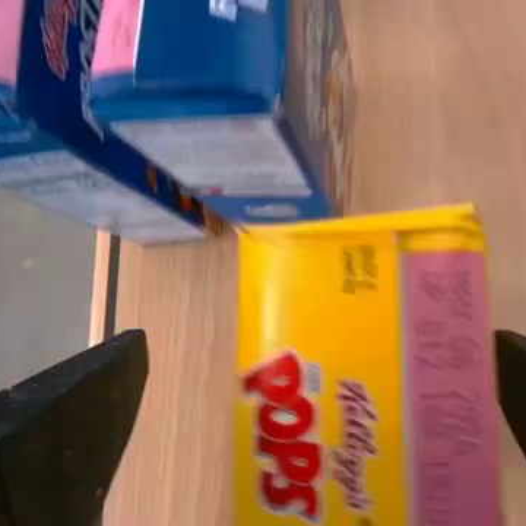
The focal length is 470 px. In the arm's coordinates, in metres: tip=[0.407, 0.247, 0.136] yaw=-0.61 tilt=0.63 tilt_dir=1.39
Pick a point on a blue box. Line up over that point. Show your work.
Blue box: pixel (222, 89)
Going straight down, the gripper lands at: (366, 360)
Error right in the image ≈ -0.012 m
Error up in the image ≈ 0.048 m
Image right, in the arm's axes = (cos(yaw), sin(yaw)) = (cos(-0.61), sin(-0.61)) = (0.820, -0.573)
Image up, in the arm's axes = (-sin(yaw), cos(yaw)) = (0.573, 0.820)
Move = error right × image right + error up × image up = -0.012 × (0.820, -0.573) + 0.048 × (0.573, 0.820) = (0.018, 0.046) m
New position = tip + move = (0.407, 0.247) + (0.018, 0.046) = (0.425, 0.293) m
Distance to move = √(0.018² + 0.046²) = 0.049 m
Lined up already (within 0.02 m)? 0.049 ≥ 0.02, so no
